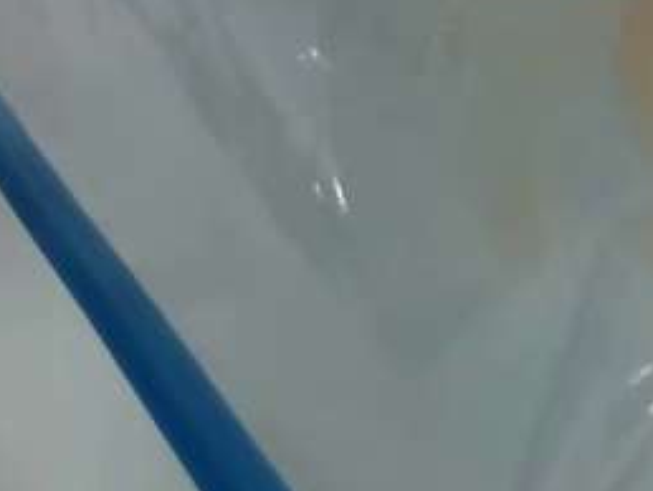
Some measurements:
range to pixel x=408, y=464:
32 cm
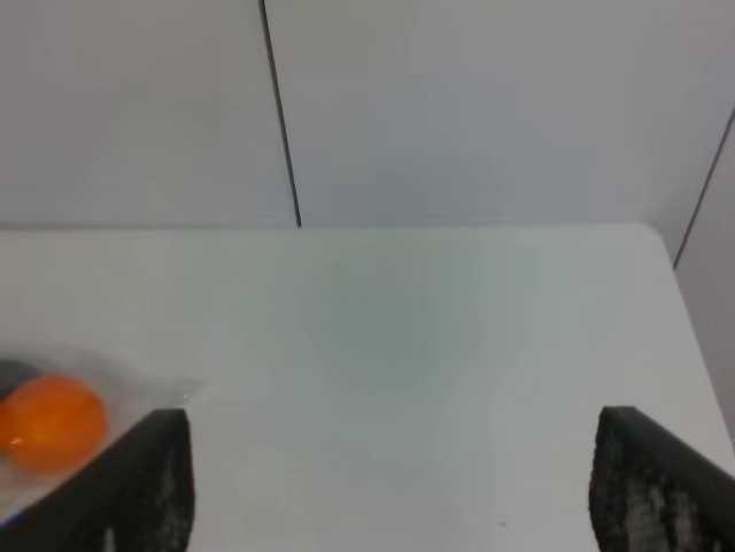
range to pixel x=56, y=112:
61 cm
